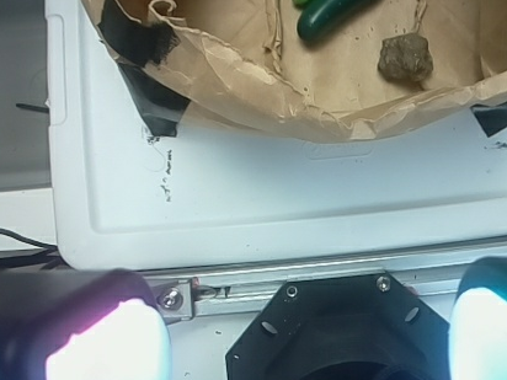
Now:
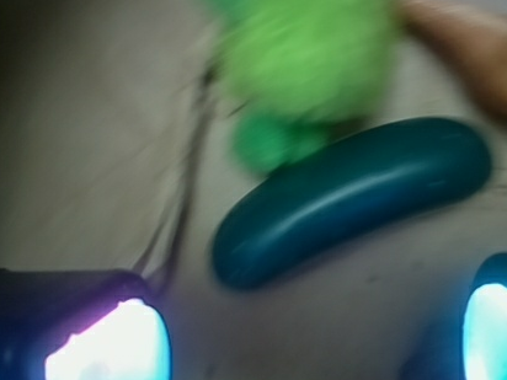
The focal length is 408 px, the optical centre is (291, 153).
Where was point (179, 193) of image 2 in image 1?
[275, 23]
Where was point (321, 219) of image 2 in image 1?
[331, 6]
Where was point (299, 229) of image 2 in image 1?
[325, 11]
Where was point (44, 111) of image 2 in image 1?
[211, 9]
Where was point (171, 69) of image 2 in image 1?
out of view
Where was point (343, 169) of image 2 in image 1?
out of view
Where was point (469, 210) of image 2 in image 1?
[382, 2]
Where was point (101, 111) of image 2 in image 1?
[235, 3]
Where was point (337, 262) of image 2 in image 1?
[341, 33]
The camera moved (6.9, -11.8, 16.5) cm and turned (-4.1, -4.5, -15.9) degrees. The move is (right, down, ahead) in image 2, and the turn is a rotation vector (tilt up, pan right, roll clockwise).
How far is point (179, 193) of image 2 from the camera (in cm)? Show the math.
Match in image 1: (275, 23)
Lens distortion: small
With the camera's turn undone = (275, 23) rotated by (4.1, 4.5, 15.9) degrees = (348, -5)
Parallax in y = -5 - 193 = -198 px
Pixels from centre = -5 - 153 = -158 px
Depth = (focal length * move down - pixels from centre * move ahead) / parallax = (408 * (-11.8) - (-158) * 16.5) / (-198) = (-4814.4 - (-2607)) / (-198) = -2207.4 / (-198) = 11.1 cm
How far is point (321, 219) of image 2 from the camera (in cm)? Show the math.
Match in image 1: (331, 6)
Lens distortion: small
With the camera's turn undone = (331, 6) rotated by (4.1, 4.5, 15.9) degrees = (410, -8)
Parallax in y = -8 - 219 = -227 px
Pixels from centre = -8 - 153 = -161 px
Depth = (focal length * move down - pixels from centre * move ahead) / parallax = (408 * (-11.8) - (-161) * 16.5) / (-227) = (-4814.4 - (-2656.5)) / (-227) = -2157.9 / (-227) = 9.5 cm
